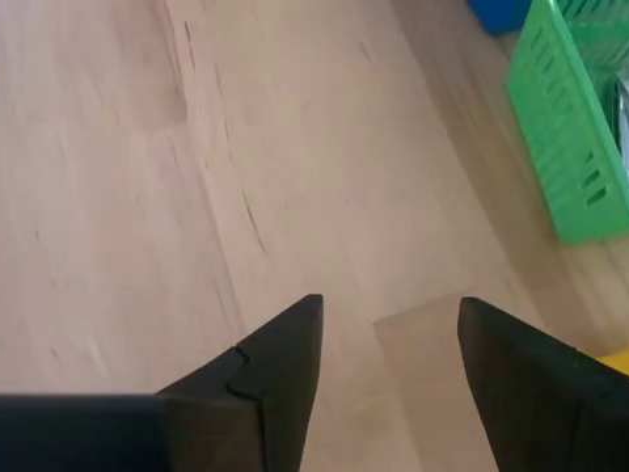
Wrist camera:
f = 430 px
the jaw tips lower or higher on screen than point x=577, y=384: Higher
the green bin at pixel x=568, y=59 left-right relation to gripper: Right
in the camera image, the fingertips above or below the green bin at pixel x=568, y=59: Below
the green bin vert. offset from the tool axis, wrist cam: 6.3 centimetres up
